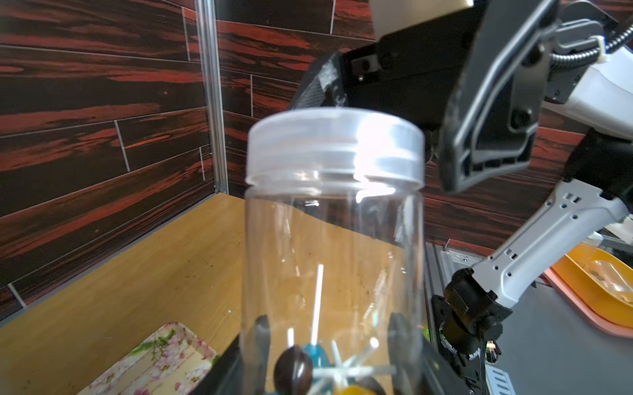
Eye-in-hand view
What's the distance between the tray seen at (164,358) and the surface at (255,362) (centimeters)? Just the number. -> 41.1
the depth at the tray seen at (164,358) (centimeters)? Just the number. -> 34.4
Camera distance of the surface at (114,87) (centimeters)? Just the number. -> 44.5
